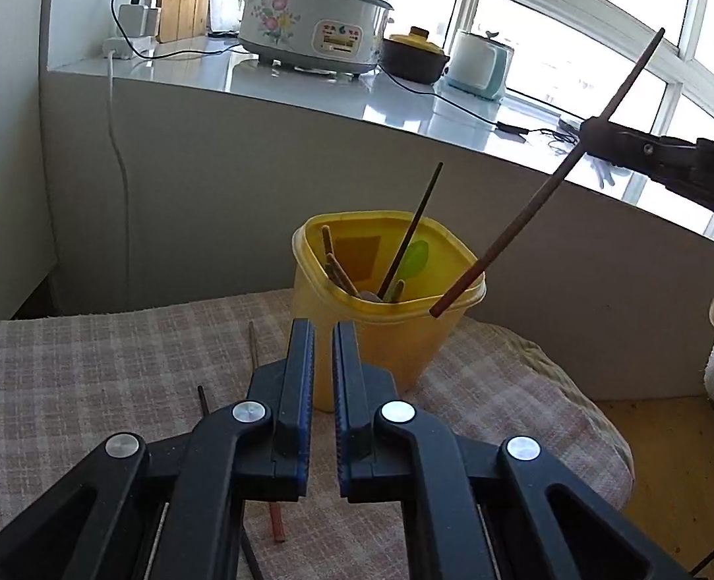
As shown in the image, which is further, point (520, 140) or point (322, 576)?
point (520, 140)

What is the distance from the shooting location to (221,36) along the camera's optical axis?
79.2 centimetres

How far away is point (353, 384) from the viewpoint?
0.307 ft

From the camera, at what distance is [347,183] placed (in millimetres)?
457

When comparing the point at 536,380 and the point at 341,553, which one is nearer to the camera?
the point at 341,553

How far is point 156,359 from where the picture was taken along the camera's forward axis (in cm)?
32.5

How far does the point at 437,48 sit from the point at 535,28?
0.504 metres

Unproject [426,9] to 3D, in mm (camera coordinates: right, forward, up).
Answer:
(218, 951, 786)

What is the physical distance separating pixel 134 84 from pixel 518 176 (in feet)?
1.548

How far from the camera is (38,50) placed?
0.320 m

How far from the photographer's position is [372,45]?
1.911 feet

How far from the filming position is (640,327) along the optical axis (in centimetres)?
63.4

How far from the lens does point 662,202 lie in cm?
60.2

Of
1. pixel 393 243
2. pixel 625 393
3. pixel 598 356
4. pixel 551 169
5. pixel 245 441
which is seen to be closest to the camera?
pixel 245 441

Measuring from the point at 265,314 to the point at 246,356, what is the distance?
5.9 cm

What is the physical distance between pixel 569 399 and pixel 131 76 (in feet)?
2.066

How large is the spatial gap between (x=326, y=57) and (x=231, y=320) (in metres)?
0.424

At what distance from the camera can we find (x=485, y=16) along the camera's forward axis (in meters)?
0.951

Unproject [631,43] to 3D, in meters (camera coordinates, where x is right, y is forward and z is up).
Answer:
(0.958, 0.946, 0.764)

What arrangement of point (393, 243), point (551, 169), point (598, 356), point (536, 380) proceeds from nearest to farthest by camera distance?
1. point (393, 243)
2. point (536, 380)
3. point (551, 169)
4. point (598, 356)

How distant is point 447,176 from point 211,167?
278mm

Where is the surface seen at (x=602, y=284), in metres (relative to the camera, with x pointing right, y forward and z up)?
(0.391, 0.563, -0.005)

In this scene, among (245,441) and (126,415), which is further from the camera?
(126,415)
